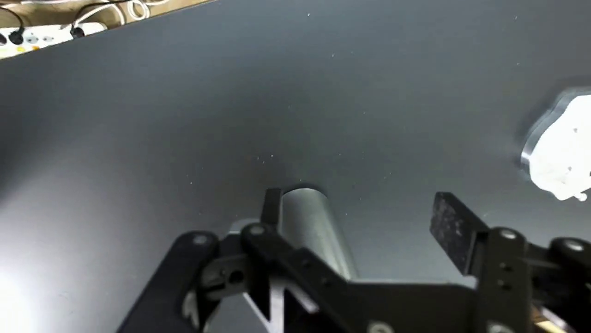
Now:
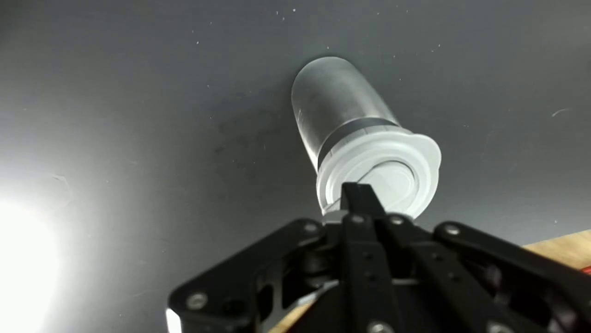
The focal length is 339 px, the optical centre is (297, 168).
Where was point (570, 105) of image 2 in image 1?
[497, 207]
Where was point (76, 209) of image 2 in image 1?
[76, 319]
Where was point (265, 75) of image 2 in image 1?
[248, 203]
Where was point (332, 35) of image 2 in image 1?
[303, 171]
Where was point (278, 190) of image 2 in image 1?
hidden
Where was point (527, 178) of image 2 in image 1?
hidden
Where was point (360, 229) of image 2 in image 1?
on the gripper
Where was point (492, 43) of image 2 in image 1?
[431, 169]
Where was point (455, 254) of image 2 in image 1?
on the gripper
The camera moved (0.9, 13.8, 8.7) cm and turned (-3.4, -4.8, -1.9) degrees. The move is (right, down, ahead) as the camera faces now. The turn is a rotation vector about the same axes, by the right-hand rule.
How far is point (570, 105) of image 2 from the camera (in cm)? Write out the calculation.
Match in image 1: (497, 207)
Lens distortion: small
Without the rotation = (497, 207) rotated by (3.4, 4.8, 1.9) degrees = (535, 196)
Parallax in y = 196 - 105 = 91 px
Pixels from centre = 196 - 168 = 28 px
Depth = (focal length · move down - pixels from centre · move ahead) / parallax = (339 · 13.8 - 28 · 8.7) / 91 = (4678.2 - 243.6) / 91 = 4434.6 / 91 = 48.7 cm
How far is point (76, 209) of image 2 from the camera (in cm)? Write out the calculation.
Match in image 1: (76, 319)
Lens distortion: small
Without the rotation = (76, 319) rotated by (3.4, 4.8, 1.9) degrees = (115, 283)
Parallax in y = 283 - 209 = 74 px
Pixels from centre = 283 - 168 = 115 px
Depth = (focal length · move down - pixels from centre · move ahead) / parallax = (339 · 13.8 - 115 · 8.7) / 74 = (4678.2 - 1000.5) / 74 = 3677.7 / 74 = 49.7 cm
